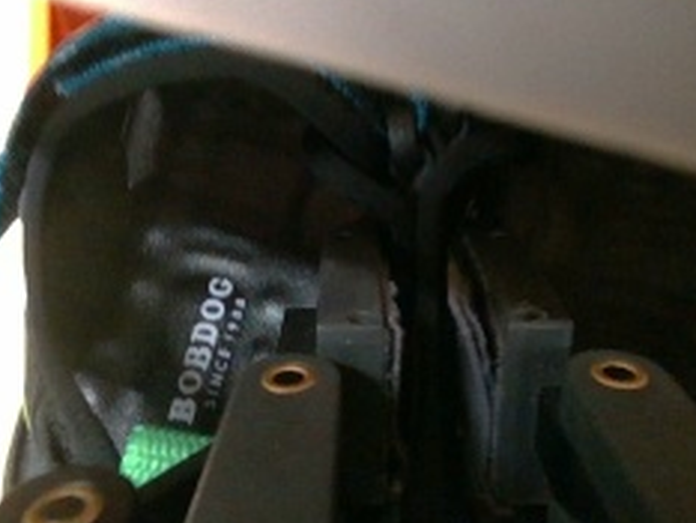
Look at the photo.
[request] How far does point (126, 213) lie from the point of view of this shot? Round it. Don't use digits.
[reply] Five inches.
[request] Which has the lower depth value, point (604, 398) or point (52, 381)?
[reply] Point (604, 398).
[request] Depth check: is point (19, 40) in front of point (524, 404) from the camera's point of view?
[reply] No.
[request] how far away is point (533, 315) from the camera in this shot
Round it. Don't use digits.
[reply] Three inches.
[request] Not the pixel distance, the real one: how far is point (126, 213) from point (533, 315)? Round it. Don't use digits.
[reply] Three inches.
